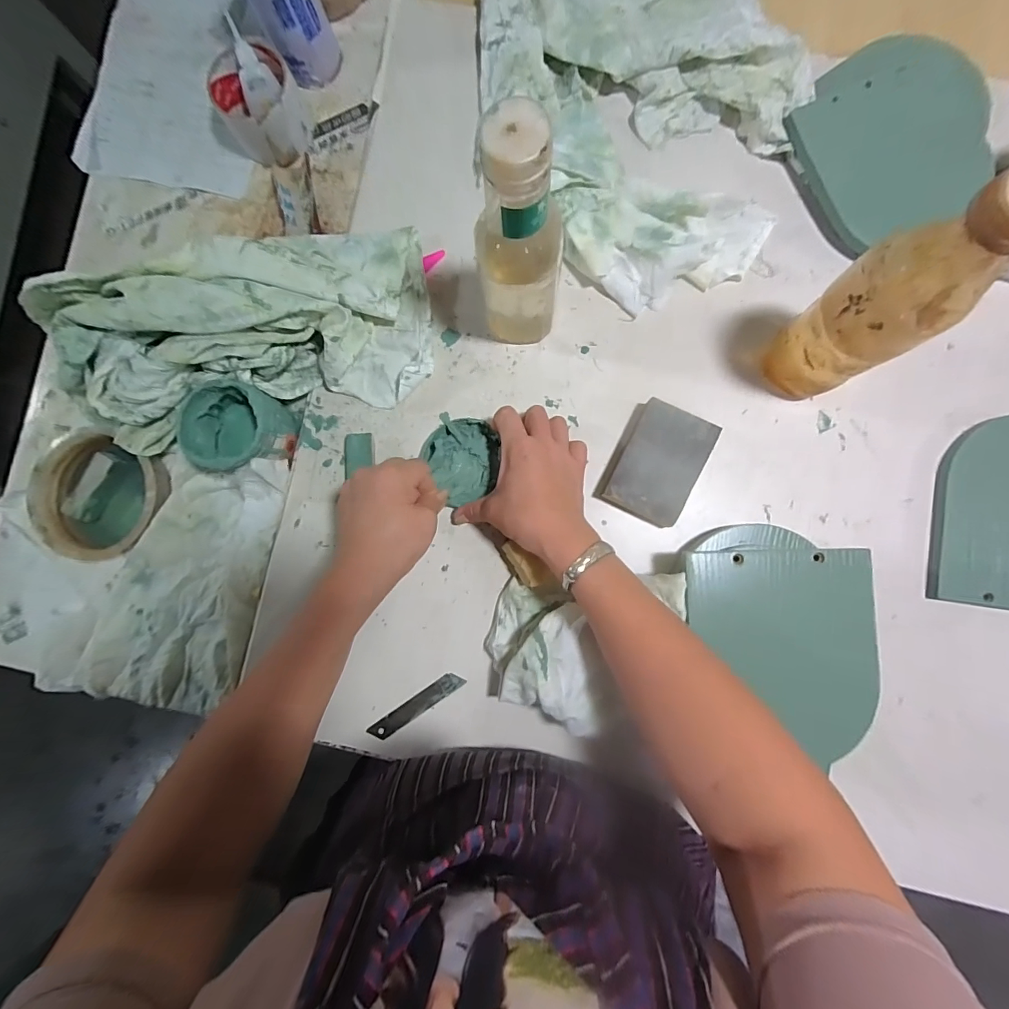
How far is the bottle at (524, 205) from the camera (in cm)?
33.1
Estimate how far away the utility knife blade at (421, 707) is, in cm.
41.0
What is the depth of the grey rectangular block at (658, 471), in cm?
39.8
